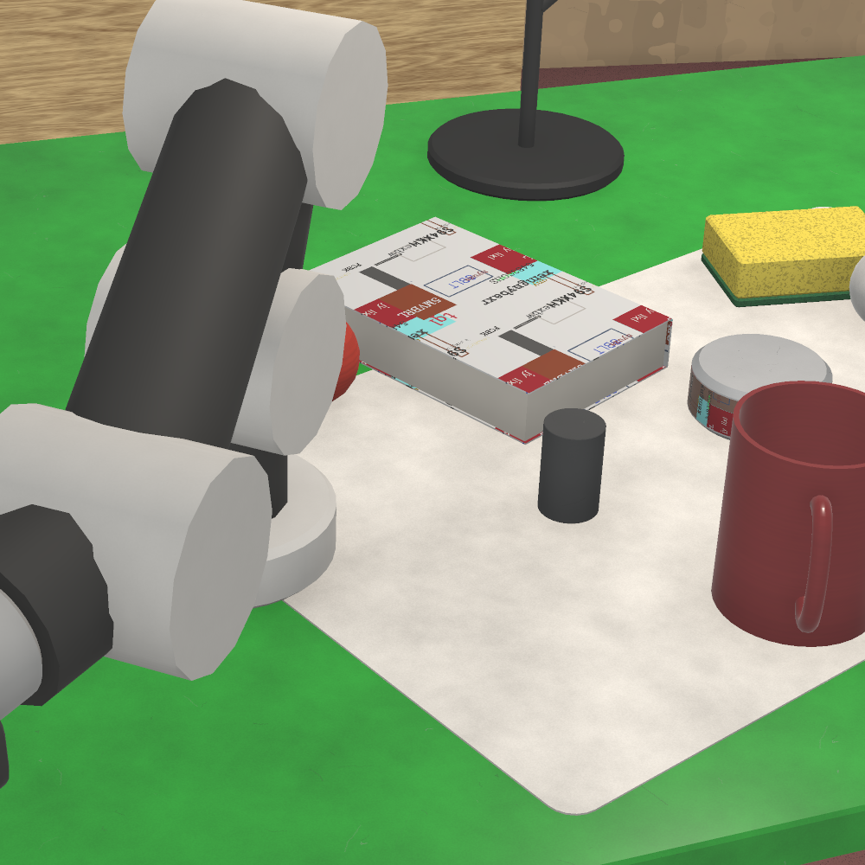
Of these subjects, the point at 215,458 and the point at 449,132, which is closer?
the point at 215,458

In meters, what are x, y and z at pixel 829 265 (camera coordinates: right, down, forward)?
(0.266, -0.111, 1.436)

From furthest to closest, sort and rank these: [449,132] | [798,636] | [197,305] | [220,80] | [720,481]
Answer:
[449,132] > [720,481] > [798,636] > [220,80] > [197,305]

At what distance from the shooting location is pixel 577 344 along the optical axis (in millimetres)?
1309

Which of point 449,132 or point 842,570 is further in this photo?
point 449,132

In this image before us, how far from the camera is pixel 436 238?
1.431 m

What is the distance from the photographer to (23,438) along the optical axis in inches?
34.31

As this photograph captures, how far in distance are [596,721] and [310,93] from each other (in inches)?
13.15

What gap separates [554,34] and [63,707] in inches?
118.15

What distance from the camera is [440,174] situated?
160.2 centimetres

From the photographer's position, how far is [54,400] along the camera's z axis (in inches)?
51.18

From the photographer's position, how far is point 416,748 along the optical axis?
3.376 ft

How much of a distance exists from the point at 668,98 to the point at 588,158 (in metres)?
0.180

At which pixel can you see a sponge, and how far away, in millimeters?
[784,254], 1430 millimeters

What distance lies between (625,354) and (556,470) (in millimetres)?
161

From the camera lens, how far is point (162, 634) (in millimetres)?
844

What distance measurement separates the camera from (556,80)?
3.873m

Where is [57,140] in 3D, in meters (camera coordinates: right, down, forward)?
(-0.286, -0.223, 1.638)

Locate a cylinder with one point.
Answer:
[571,465]
